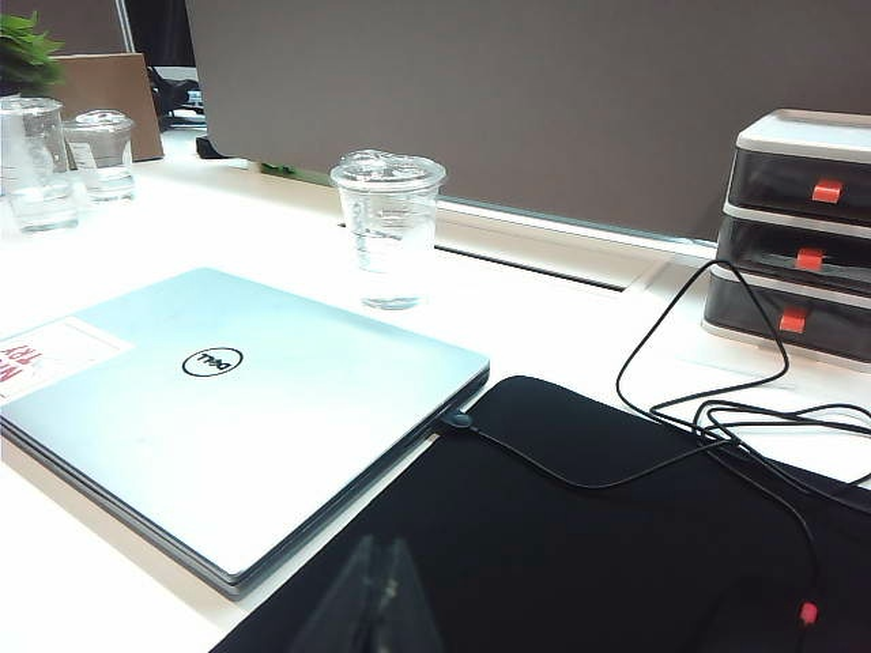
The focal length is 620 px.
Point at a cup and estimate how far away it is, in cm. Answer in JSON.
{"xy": [392, 233], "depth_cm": 50.1}
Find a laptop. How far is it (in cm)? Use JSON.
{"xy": [233, 395], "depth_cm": 39.4}
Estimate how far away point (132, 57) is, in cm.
101.8
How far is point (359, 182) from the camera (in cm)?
48.1
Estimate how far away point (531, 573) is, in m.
0.284
